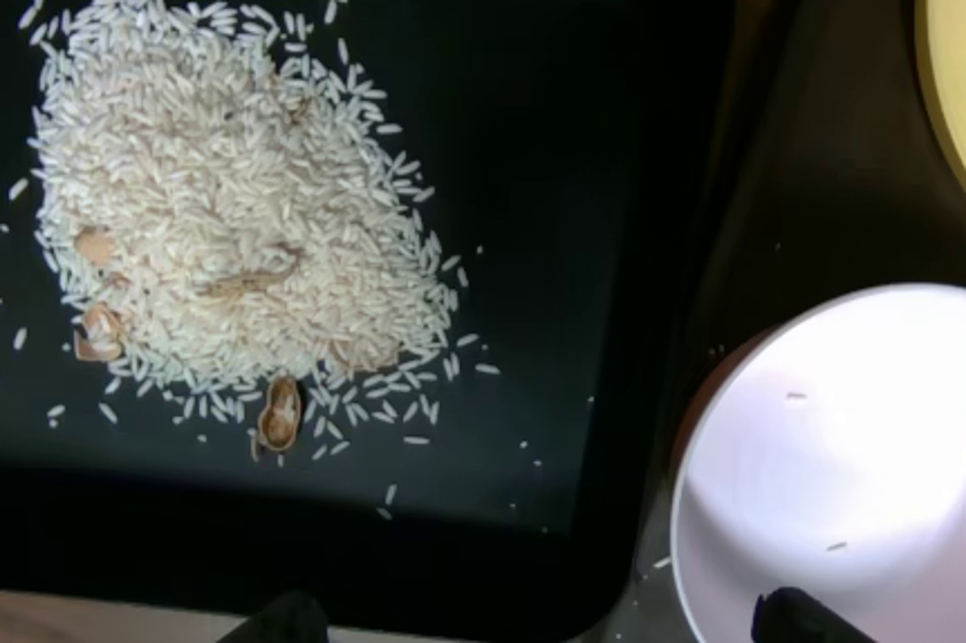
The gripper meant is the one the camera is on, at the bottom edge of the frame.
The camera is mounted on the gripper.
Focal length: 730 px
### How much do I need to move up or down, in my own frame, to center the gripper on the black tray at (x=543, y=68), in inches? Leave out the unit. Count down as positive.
-2.3

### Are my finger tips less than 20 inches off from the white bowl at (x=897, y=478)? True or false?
true

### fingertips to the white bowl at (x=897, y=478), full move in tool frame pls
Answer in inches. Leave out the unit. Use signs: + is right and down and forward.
4.5, 2.3, 4.8

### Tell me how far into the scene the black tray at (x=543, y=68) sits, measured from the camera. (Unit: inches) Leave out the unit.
8.0

